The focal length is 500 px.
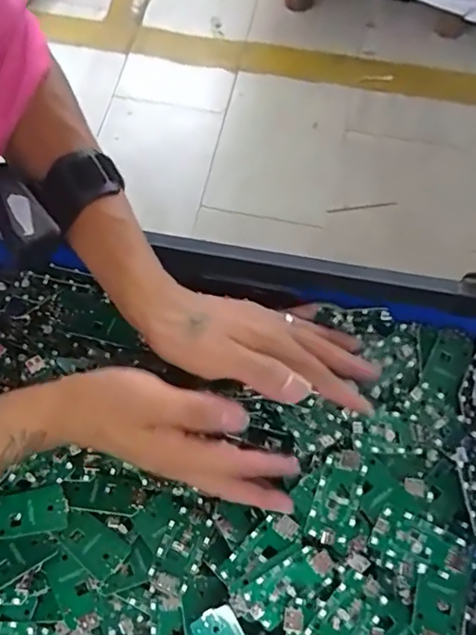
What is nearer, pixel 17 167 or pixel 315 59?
pixel 17 167

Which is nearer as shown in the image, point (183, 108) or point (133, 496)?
point (133, 496)

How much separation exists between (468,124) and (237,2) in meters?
0.768

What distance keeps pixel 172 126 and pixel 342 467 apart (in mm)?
1267

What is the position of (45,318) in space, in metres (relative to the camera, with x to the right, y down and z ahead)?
(-0.166, 0.005, 0.412)

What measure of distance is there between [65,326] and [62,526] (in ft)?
0.536

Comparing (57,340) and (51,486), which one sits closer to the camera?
(51,486)

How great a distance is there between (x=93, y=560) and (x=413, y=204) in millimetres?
1259

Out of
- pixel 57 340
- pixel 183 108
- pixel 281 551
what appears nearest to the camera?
pixel 281 551

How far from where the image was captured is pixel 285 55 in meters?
1.517

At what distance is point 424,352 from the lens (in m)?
0.411

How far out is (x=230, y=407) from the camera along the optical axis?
28.9 centimetres

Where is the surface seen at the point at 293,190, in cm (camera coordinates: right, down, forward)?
(12.3, -30.0, 141.7)

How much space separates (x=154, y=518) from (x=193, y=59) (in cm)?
144.9

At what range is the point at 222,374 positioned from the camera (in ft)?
0.985

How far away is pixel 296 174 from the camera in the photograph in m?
1.419

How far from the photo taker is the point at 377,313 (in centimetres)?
41.6

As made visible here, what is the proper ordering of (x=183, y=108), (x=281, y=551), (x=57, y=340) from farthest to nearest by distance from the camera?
(x=183, y=108)
(x=57, y=340)
(x=281, y=551)

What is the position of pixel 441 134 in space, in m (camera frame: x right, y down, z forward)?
(0.476, -0.417, 1.444)

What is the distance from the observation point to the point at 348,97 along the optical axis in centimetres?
144.1

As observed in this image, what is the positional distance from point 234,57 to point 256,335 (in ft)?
4.490

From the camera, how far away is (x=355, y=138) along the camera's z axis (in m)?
1.422

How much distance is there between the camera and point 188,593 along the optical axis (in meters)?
0.319
